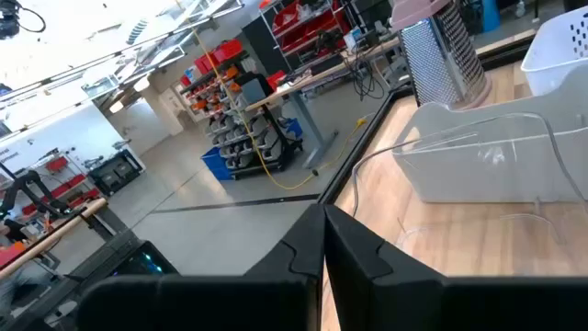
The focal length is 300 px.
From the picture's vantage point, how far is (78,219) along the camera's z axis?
6.654ft

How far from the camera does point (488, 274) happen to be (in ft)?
0.86

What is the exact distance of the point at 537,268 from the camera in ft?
0.81

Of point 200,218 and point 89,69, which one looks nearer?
point 200,218

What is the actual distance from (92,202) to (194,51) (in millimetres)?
3746

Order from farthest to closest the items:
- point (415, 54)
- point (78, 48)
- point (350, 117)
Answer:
point (78, 48), point (350, 117), point (415, 54)

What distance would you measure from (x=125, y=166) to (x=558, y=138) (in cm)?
588.7

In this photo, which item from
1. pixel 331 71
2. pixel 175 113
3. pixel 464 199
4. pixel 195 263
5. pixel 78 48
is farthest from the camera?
pixel 175 113

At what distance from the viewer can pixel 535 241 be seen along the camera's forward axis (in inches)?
10.42

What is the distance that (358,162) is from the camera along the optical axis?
1.866ft

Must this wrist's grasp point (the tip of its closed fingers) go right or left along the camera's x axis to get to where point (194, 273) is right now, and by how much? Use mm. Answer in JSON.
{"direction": "left", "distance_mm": 823}

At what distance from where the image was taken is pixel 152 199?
4.76 m

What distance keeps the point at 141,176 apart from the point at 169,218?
7.040 feet

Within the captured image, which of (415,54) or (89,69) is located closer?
(415,54)

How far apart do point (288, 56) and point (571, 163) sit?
525.3 cm

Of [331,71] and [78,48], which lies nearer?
[331,71]

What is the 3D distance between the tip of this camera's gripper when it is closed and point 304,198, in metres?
2.42

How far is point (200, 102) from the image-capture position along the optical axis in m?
3.50

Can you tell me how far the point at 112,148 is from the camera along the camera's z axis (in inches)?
198.88

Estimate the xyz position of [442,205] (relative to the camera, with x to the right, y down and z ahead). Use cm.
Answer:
(17.9, 4.6, 36.3)

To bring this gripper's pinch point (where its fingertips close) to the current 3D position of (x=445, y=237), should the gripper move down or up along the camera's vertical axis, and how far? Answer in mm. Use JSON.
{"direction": "down", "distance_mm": 56}

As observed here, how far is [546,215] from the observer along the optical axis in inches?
11.06

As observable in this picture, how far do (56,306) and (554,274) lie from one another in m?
2.50

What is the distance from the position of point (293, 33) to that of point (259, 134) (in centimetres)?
256.4

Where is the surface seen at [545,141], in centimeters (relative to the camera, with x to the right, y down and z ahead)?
(21.9, -2.4, 25.9)

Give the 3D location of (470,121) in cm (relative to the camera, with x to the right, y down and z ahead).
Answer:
(25.5, -6.8, 43.2)

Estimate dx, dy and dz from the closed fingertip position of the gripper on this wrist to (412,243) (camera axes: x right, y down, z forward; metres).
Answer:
(0.123, 0.067, 0.231)
